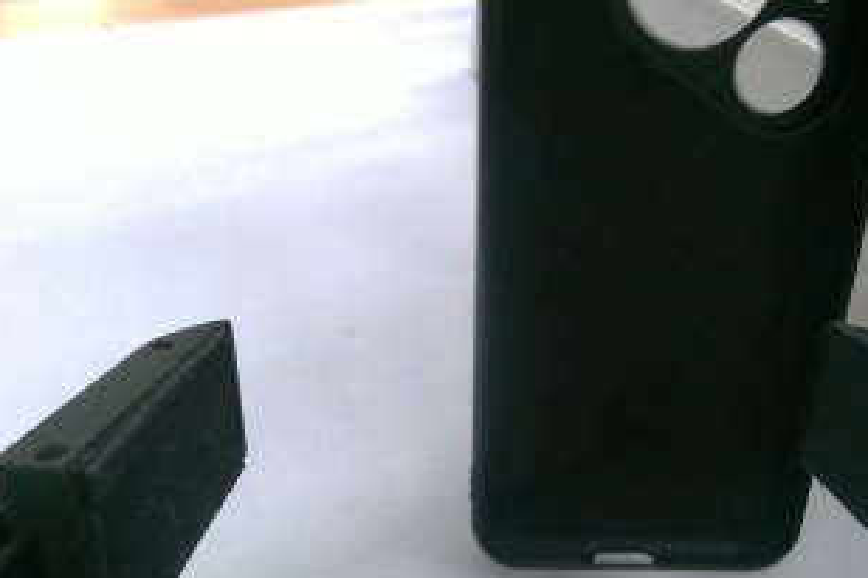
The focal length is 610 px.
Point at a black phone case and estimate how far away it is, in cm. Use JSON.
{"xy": [674, 204], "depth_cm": 12.0}
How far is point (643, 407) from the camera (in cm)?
13.5
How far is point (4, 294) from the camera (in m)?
0.202
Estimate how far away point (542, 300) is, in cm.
12.7
